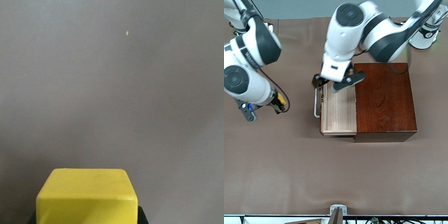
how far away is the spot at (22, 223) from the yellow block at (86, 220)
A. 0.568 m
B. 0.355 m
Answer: B
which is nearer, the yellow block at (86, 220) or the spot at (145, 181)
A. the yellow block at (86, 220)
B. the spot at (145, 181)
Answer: A
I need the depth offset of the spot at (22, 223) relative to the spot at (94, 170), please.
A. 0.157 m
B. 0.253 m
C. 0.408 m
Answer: B
